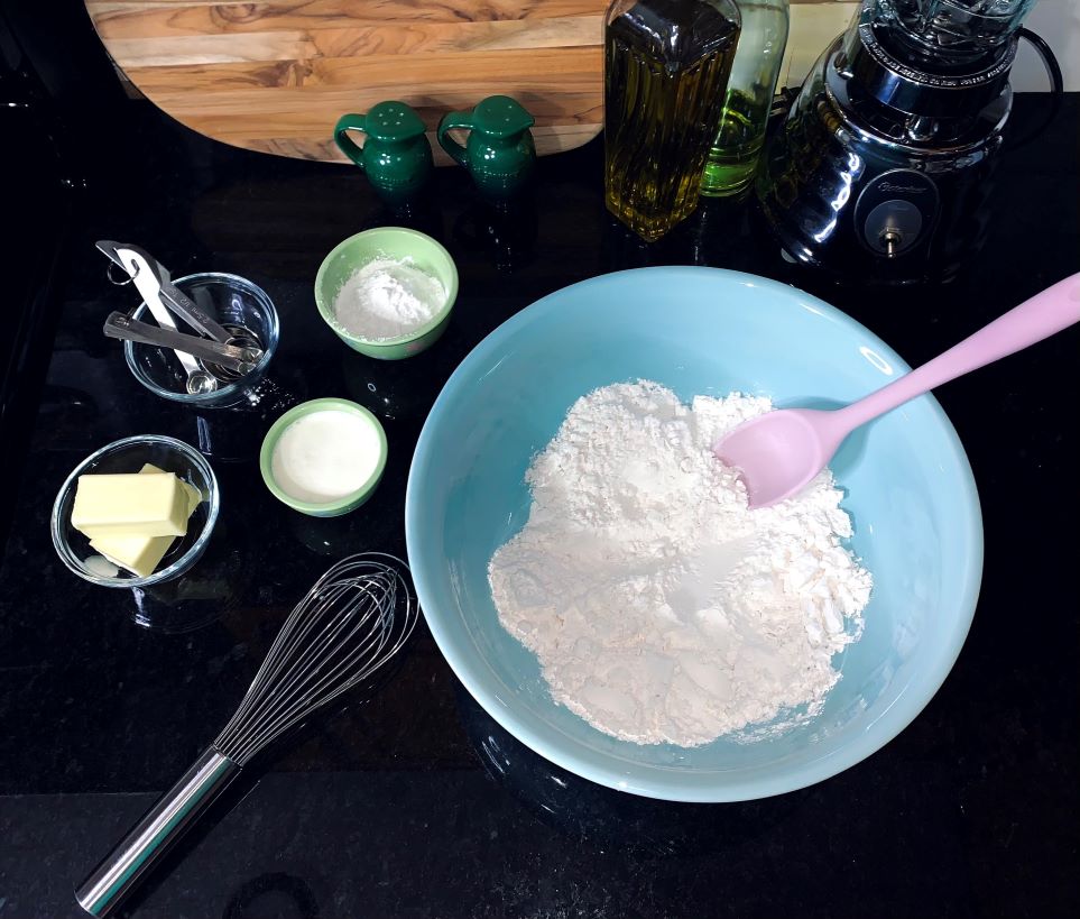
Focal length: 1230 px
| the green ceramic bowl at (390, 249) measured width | 0.08 m. |
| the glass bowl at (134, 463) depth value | 0.68 m. |
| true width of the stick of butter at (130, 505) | 0.03 m. |
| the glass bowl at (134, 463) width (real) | 0.09 m. |
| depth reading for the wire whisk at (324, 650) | 0.64 m. |
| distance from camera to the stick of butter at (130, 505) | 0.62 m. |
